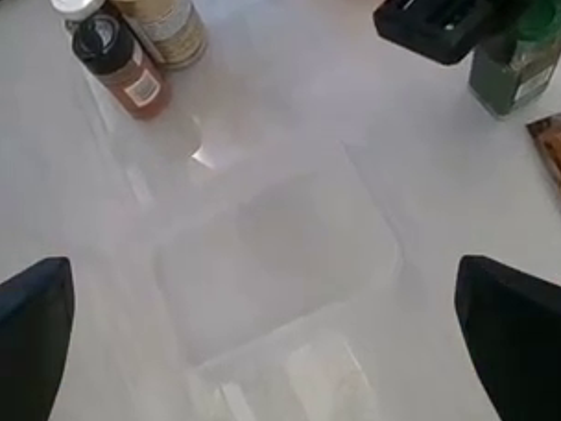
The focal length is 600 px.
Before I do anything, I need to know how wide the barcoded jar located at (106, 47) is. Roughly is fine.

4cm.

